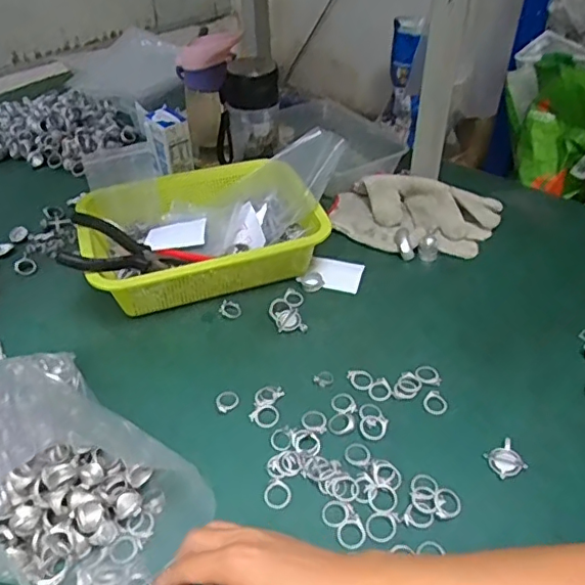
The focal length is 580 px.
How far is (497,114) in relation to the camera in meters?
2.076

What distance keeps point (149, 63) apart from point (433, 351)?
0.878 meters

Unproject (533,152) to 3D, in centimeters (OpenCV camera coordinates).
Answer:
(68.1, -39.4, 163.7)

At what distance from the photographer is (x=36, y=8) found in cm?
205.7

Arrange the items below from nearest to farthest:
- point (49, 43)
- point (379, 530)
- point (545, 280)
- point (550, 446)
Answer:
point (379, 530), point (550, 446), point (545, 280), point (49, 43)

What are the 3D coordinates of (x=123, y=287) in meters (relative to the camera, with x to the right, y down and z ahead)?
(-0.174, -0.005, 0.596)

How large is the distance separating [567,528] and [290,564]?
9.18 inches

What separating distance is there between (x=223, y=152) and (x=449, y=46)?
13.05 inches

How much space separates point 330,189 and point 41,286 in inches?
15.92

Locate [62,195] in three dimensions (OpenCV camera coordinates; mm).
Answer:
(-328, -138, 827)

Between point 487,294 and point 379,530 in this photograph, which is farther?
point 487,294

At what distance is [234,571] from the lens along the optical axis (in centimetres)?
35.3

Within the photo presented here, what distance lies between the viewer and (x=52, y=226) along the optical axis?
0.767 m

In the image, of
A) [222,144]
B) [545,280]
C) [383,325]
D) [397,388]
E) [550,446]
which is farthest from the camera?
[222,144]

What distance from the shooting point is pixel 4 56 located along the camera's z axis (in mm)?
2043

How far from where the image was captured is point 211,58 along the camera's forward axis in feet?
2.562

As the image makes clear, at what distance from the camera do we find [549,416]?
528 mm

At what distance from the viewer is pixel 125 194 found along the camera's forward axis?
2.362 ft

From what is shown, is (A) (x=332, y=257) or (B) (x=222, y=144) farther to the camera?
(B) (x=222, y=144)

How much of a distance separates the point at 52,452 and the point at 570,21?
1.971 m

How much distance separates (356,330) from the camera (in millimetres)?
615

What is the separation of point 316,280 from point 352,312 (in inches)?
2.68

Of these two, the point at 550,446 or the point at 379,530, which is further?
the point at 550,446
